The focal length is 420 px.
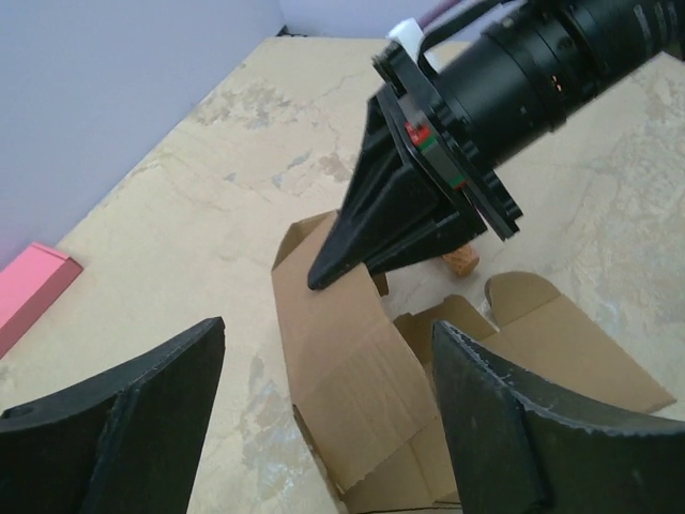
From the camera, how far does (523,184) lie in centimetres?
42.1

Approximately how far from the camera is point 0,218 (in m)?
0.485

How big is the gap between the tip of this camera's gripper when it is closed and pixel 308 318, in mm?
62

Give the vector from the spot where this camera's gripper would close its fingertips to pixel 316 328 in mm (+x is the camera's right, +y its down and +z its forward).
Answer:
(-8, 8, 54)

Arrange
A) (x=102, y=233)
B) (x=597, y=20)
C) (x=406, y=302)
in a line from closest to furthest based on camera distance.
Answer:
(x=597, y=20), (x=406, y=302), (x=102, y=233)

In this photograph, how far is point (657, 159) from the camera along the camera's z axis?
40.1cm

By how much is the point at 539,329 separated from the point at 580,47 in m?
0.219

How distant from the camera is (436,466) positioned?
28.4 centimetres

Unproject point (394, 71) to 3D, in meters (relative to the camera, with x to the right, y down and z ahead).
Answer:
(0.023, -0.096, 0.210)

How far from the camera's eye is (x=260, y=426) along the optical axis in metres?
0.336

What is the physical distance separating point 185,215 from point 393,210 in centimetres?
39.9

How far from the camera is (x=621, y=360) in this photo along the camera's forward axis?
0.974ft

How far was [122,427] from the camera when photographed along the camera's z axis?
80 mm

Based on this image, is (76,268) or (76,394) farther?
(76,268)

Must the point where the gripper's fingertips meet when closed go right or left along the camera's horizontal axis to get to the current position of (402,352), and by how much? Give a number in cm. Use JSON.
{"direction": "right", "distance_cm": 3.0}

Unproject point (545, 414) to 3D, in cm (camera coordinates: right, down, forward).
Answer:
(3.3, 2.6, 6.9)

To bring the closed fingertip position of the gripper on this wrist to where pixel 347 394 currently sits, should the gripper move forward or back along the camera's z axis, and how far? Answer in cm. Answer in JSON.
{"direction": "forward", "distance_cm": 2.8}

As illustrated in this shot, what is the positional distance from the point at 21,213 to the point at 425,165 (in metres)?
0.542

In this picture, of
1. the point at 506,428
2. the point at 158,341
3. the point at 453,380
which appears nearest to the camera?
the point at 506,428

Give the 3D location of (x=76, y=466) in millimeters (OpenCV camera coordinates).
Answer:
(-44, 33, 67)

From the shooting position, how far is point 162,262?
47.5 centimetres

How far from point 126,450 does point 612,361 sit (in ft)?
1.053

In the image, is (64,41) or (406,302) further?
(64,41)

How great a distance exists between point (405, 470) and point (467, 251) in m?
0.182

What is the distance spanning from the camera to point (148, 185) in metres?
0.572

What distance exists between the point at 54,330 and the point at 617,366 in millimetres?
538

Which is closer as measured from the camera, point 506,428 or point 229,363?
point 506,428
